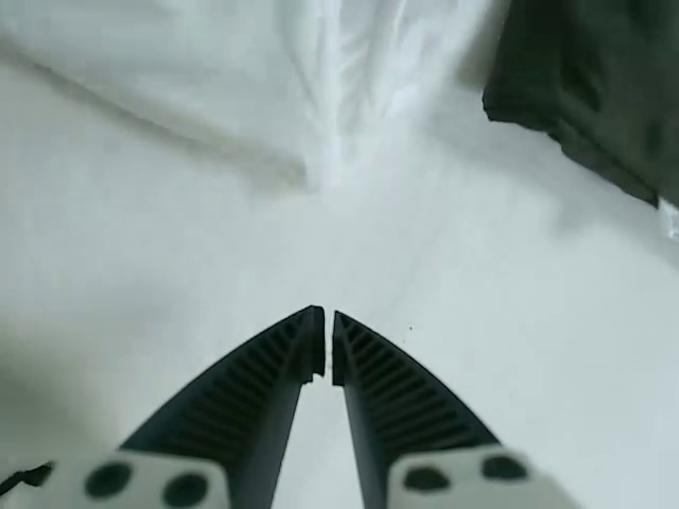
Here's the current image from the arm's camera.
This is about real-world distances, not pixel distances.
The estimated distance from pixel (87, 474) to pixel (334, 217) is 5.1 inches.
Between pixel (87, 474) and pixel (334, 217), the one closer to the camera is pixel (87, 474).
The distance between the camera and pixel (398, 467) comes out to 3.0 inches.
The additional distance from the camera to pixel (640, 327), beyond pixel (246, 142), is 1.4 inches.
